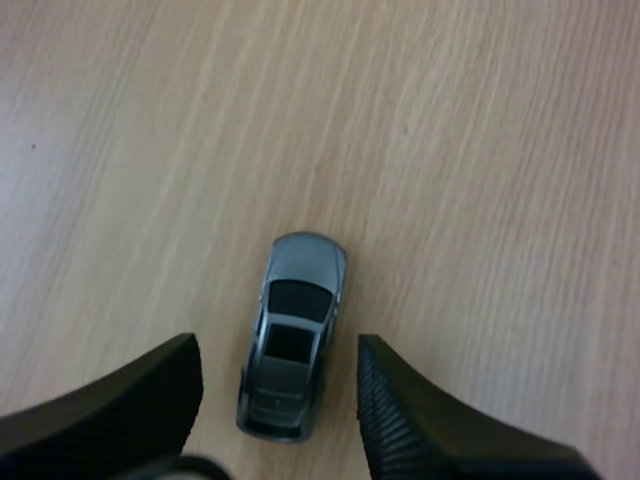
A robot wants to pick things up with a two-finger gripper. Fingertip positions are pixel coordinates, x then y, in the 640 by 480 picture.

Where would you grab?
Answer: [[229, 316], [366, 345]]

